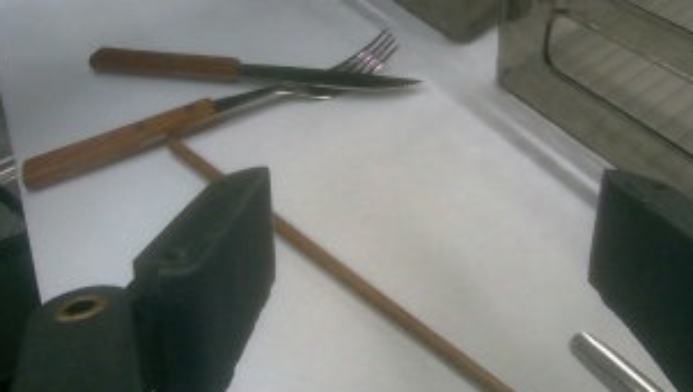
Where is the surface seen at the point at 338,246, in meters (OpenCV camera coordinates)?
(-0.003, 0.021, 0.215)

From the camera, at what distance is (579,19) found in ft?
0.607

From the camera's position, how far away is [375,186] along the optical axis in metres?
0.231

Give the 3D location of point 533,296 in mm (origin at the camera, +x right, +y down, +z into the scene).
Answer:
(71, 38, 187)

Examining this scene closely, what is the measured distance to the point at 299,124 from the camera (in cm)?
26.4

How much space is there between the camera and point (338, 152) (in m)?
0.248

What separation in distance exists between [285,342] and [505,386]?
0.081 m

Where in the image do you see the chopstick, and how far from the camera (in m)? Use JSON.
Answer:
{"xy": [361, 292], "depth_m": 0.198}

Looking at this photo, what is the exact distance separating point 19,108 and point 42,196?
0.267ft

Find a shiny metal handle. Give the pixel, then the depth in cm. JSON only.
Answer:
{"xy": [639, 381], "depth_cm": 16.3}

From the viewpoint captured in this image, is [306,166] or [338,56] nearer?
[306,166]

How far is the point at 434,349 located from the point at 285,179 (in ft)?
0.350

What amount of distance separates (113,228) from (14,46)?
0.655ft

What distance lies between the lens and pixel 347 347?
0.188 meters

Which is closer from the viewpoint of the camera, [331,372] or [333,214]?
[331,372]

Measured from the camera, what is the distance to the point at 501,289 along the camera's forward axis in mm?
191

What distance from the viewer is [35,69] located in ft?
1.086

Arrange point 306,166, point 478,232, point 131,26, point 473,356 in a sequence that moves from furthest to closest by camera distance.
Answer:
point 131,26 → point 306,166 → point 478,232 → point 473,356

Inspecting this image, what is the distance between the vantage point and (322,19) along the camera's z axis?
0.320 m
